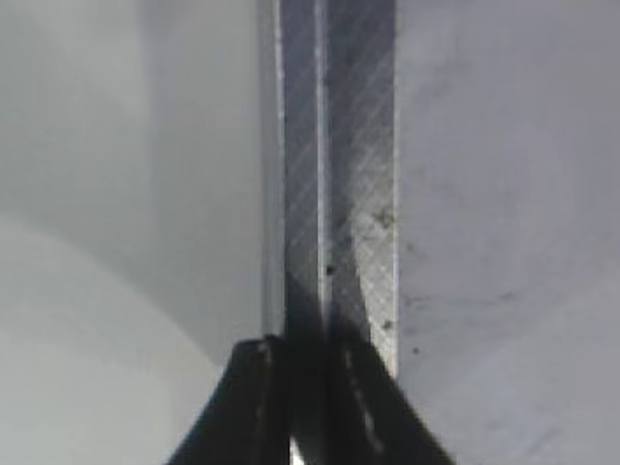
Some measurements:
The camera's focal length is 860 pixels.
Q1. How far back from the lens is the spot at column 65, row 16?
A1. 4.5 inches

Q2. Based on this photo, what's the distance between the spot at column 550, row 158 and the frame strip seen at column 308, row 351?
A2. 1.8 inches

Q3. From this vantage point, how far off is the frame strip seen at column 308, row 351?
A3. 5.0 inches

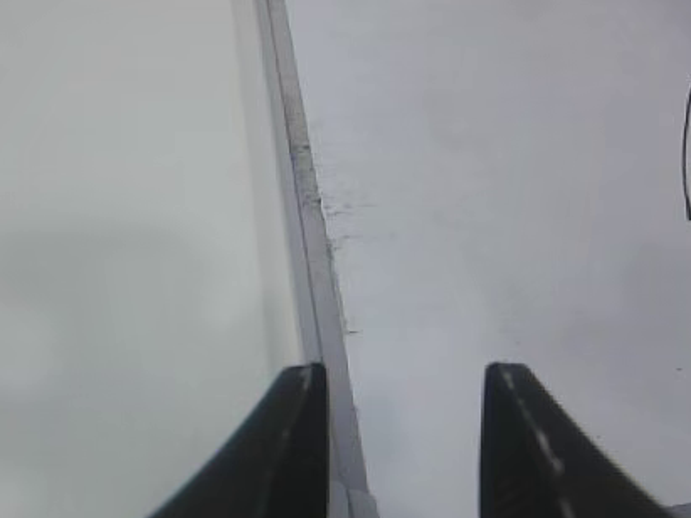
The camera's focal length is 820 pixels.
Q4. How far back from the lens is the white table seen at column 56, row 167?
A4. 16.7 inches

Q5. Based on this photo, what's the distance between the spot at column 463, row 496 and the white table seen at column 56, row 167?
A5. 10.1 inches

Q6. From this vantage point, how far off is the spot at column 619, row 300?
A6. 14.9 inches

